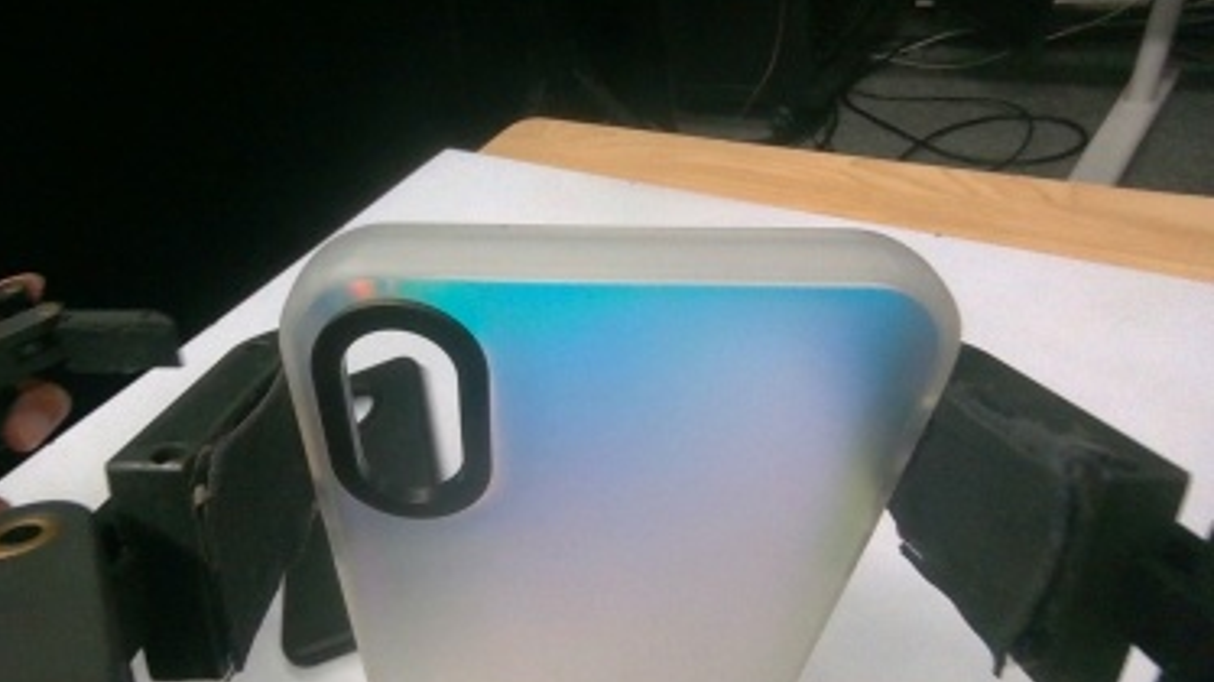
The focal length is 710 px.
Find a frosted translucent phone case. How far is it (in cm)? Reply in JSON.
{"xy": [699, 368], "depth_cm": 6.9}
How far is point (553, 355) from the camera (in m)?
0.068
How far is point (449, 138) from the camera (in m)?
1.526
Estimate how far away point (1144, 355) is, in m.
0.289
